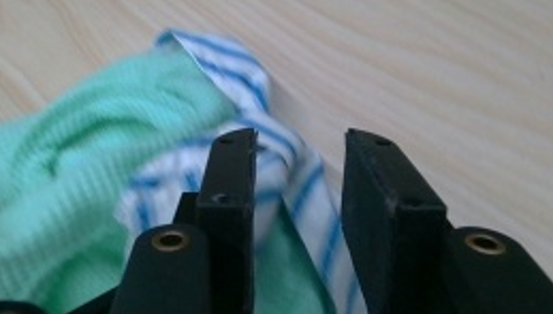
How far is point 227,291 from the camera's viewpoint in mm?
76

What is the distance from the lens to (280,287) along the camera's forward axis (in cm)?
13.6

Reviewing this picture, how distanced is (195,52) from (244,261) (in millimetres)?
133

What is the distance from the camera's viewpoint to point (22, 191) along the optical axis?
6.60 inches

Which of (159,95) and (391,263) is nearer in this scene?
(391,263)

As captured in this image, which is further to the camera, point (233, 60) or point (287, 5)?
point (287, 5)

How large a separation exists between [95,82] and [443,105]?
0.14m

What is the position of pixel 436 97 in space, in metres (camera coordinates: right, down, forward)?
(0.068, -0.026, 0.201)

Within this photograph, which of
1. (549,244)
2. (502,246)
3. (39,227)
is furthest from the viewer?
(549,244)

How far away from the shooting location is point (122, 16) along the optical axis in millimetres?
225

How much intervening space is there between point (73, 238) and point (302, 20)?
145 mm

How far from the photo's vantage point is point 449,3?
229 millimetres

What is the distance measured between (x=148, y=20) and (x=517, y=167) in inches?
6.94

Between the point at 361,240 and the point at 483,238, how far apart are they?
0.075 feet

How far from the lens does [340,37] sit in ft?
0.71

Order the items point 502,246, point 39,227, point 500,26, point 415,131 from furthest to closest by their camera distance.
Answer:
1. point 500,26
2. point 415,131
3. point 39,227
4. point 502,246

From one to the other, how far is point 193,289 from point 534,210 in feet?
0.52

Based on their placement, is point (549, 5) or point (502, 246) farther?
point (549, 5)

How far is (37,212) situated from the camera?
0.14m

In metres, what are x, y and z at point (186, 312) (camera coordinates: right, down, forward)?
(-0.011, 0.019, 0.056)

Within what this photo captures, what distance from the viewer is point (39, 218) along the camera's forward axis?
0.437 feet

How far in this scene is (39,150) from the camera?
0.17 m

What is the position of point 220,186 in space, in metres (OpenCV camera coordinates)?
(-0.009, 0.005, 0.078)
